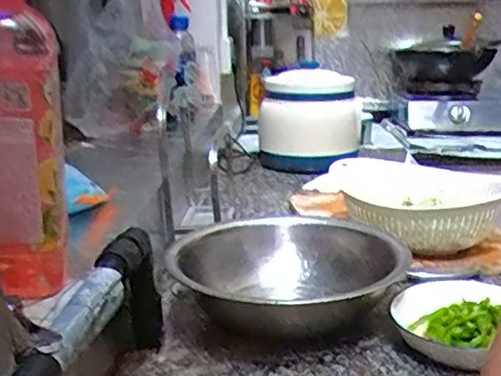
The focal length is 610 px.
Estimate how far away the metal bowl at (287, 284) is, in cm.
73.5
